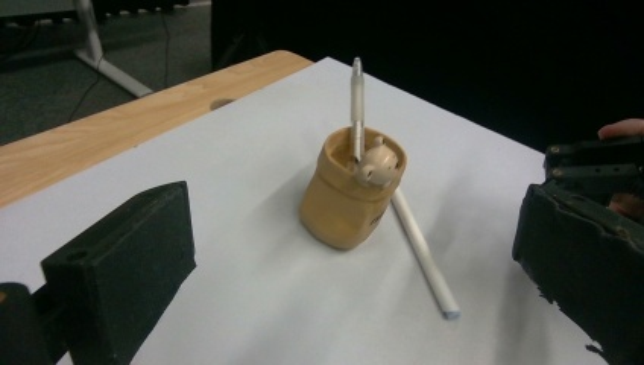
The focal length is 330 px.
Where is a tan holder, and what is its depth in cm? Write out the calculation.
Position in the image: (342, 209)
Opposite edges: (315, 173), (387, 201)
Span in pixels = √((387 - 315)² + (201 - 173)²) = 77 px
Actual span ≈ 6.2 cm
Depth = focal length · actual span / span in pixels = 330 · 6.2 / 77 = 26.6 cm
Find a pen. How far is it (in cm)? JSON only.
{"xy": [356, 75], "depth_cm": 28.9}
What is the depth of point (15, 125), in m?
1.152
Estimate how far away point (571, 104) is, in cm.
72.9
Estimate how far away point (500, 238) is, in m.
0.346
